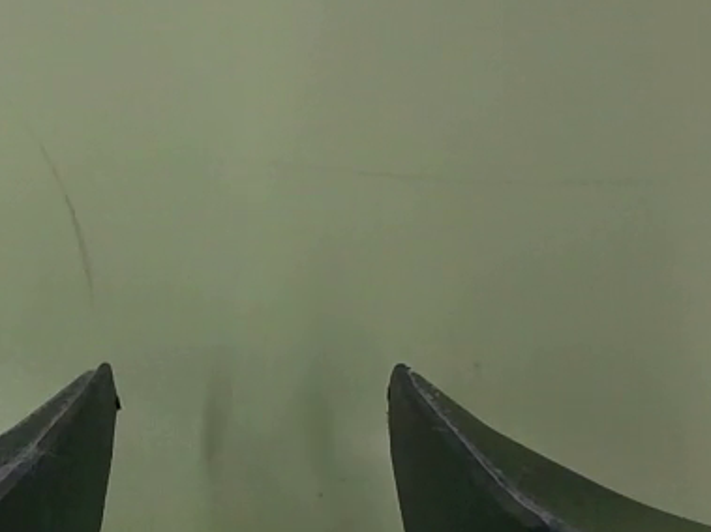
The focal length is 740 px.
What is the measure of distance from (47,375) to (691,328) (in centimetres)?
19.9

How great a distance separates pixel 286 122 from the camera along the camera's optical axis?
9.85 inches

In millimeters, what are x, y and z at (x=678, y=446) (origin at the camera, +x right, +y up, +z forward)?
(94, -54, 228)

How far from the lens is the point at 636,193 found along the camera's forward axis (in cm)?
26.3

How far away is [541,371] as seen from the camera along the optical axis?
22.9 cm

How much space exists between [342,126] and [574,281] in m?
0.091

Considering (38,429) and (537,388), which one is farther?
(537,388)

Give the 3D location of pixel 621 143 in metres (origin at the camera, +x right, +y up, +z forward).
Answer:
(0.092, 0.043, 0.272)

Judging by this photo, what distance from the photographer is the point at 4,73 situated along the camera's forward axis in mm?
240

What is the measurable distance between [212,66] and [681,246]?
0.169 m

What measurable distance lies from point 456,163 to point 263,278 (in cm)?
7.9

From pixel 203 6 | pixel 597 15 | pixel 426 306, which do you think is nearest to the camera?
pixel 426 306

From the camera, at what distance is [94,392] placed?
0.420ft

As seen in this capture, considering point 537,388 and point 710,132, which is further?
point 710,132

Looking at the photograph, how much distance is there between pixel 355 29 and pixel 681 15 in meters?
0.132

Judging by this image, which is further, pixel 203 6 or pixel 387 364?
pixel 203 6

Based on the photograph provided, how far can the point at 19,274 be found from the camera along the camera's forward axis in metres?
0.213

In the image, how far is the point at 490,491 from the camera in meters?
0.088

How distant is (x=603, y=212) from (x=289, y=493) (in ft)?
0.460

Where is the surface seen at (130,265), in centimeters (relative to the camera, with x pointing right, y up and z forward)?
(-6.9, 0.0, 22.0)

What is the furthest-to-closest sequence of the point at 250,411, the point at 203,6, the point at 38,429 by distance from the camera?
the point at 203,6, the point at 250,411, the point at 38,429

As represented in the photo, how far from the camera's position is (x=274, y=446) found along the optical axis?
0.677 feet

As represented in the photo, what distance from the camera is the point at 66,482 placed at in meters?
0.107
